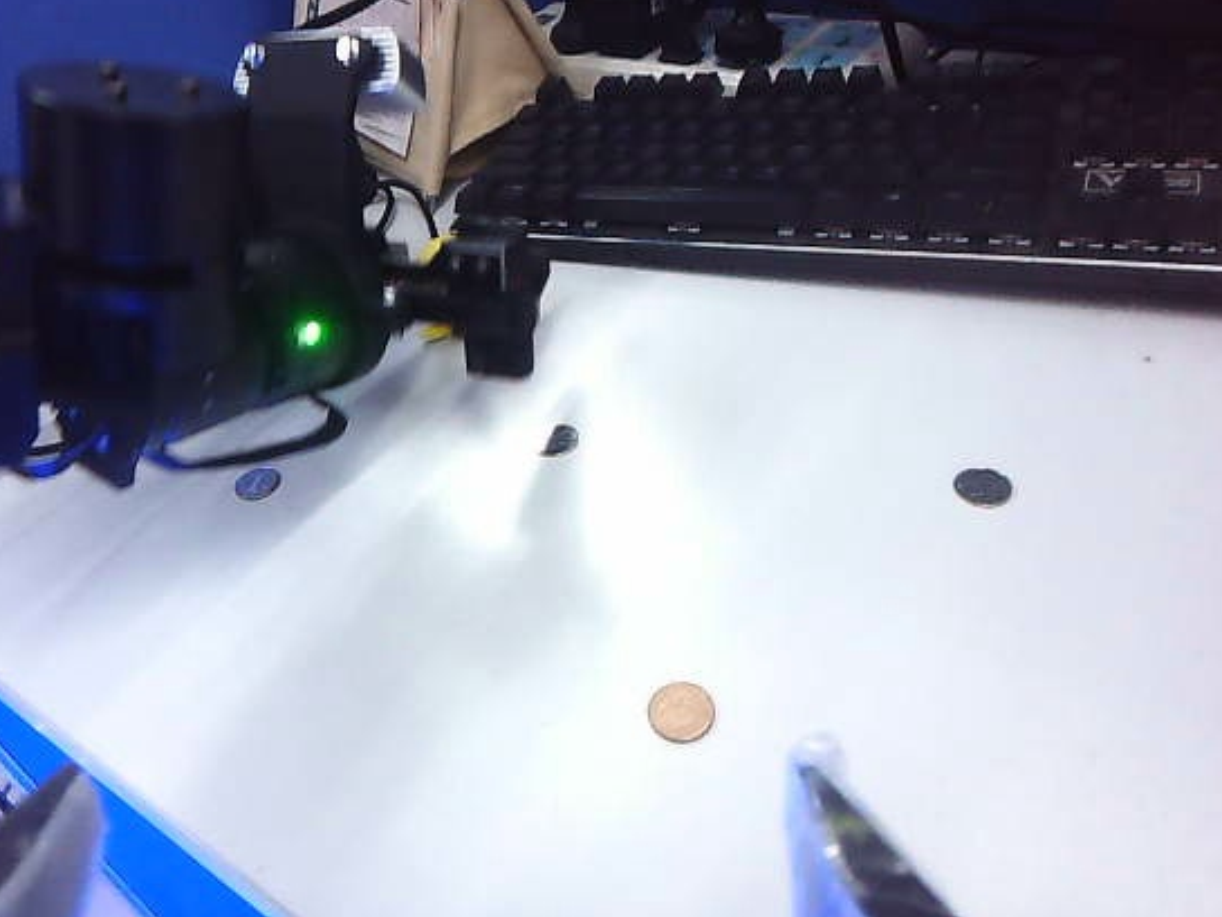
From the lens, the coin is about 31.4 centimeters away.
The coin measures 2.1 centimeters across.
